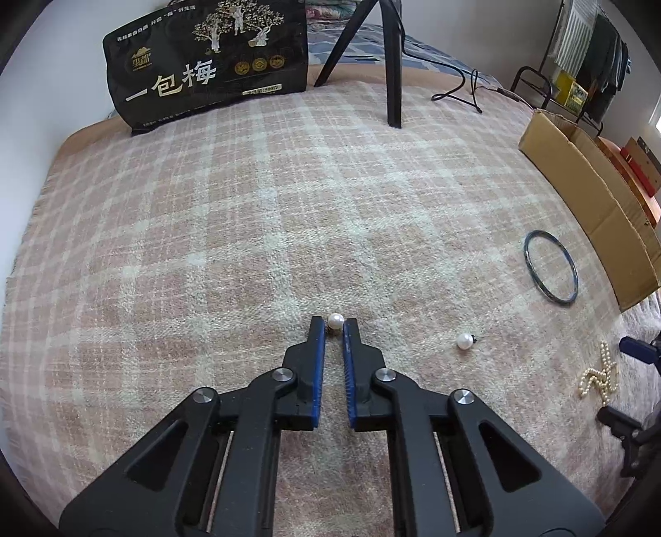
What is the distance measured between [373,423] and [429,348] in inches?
2.55

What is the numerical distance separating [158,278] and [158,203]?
0.067 meters

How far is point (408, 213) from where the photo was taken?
0.530 feet

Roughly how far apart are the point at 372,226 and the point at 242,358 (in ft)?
0.345

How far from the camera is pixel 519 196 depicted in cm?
18.7

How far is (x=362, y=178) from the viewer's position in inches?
6.95

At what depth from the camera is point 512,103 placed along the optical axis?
354mm

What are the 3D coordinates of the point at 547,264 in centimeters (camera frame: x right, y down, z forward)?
(17.3, 0.3, 14.9)

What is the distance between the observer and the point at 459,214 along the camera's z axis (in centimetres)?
16.6

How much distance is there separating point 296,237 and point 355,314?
5.5cm

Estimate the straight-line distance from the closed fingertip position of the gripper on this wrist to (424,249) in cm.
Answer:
7.3

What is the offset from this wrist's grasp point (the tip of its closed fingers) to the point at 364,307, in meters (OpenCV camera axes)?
(0.017, -0.011, -0.003)

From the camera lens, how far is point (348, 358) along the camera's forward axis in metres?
0.092

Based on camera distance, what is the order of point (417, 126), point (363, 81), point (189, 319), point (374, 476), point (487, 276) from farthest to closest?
point (363, 81) → point (417, 126) → point (487, 276) → point (189, 319) → point (374, 476)

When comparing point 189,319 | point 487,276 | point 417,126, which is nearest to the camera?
point 189,319

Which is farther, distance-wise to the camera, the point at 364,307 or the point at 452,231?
the point at 452,231

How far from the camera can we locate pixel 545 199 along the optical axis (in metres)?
0.191

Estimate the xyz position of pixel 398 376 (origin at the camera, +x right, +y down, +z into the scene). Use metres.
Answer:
(0.022, 0.039, 0.077)

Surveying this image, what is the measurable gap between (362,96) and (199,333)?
0.966ft

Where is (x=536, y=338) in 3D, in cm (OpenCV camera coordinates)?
(13.2, 5.0, 11.9)

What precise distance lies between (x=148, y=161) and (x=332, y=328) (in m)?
0.224

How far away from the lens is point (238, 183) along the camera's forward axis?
16.7 centimetres

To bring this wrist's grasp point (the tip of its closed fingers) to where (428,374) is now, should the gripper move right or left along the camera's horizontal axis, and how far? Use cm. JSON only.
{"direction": "right", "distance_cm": 4.8}

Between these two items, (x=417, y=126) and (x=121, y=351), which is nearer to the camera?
(x=121, y=351)

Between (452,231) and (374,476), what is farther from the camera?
(452,231)

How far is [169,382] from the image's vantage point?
0.098 m

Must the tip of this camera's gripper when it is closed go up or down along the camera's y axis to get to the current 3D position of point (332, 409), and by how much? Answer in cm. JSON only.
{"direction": "down", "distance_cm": 3.2}
